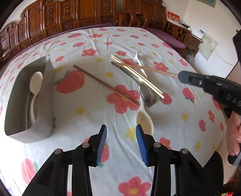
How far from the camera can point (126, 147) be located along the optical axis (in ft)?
0.466

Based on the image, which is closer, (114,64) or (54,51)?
(114,64)

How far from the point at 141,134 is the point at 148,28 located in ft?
4.227

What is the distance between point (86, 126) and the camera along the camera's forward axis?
0.506 feet

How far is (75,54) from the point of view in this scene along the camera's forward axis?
0.903 feet

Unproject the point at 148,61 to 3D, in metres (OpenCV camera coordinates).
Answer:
(0.089, -0.120, 0.286)

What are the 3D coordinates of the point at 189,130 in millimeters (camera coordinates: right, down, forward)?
(158, 72, 166)

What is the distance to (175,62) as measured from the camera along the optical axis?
323 millimetres

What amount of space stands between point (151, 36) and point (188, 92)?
423mm

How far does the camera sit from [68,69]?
231 mm

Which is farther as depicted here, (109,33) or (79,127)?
(109,33)

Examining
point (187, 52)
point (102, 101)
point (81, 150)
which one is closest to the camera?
point (81, 150)

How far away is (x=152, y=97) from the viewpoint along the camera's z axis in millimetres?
199

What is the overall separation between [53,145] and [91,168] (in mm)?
81

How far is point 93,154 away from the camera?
66mm

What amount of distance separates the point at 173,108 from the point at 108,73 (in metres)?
0.178

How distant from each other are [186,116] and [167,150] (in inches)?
6.76

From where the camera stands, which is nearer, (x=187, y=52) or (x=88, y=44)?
(x=88, y=44)

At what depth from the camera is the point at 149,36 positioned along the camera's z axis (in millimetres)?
464

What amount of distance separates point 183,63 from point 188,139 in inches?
13.16

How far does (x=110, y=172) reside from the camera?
0.115 m

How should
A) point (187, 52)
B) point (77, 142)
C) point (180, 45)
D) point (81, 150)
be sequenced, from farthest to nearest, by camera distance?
point (187, 52) > point (180, 45) > point (77, 142) > point (81, 150)

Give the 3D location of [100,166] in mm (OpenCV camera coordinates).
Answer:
(-33, 106, 119)
